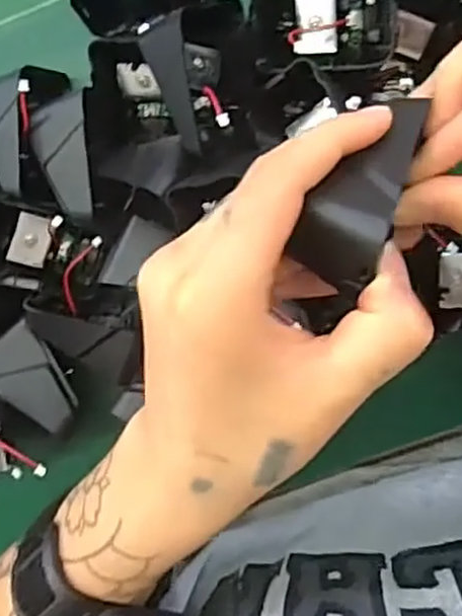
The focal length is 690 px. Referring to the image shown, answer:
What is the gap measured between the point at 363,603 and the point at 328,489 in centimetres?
14.9

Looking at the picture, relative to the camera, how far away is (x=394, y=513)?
14.05 inches

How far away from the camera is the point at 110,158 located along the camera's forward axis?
1.127 feet

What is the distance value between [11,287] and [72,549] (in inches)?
5.80

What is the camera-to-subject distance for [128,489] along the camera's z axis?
25.4 cm

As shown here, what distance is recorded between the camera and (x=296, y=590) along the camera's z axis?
0.950 ft

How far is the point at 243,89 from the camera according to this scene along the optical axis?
0.32m

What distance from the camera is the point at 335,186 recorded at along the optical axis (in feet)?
0.68

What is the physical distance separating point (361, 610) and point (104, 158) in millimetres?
228

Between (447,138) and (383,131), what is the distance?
0.02 m

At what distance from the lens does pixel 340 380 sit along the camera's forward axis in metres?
0.20

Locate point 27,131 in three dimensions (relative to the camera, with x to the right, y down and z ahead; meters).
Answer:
(-0.101, -0.089, 0.337)

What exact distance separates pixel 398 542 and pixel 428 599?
48 millimetres

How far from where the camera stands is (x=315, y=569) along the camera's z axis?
0.31 metres

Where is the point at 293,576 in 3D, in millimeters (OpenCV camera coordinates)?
(26, 109, 302)

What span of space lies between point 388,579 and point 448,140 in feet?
0.57

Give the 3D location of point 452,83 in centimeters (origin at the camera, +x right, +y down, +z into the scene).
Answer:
(7.3, -7.5, 21.7)

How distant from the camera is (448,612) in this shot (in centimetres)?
26.2
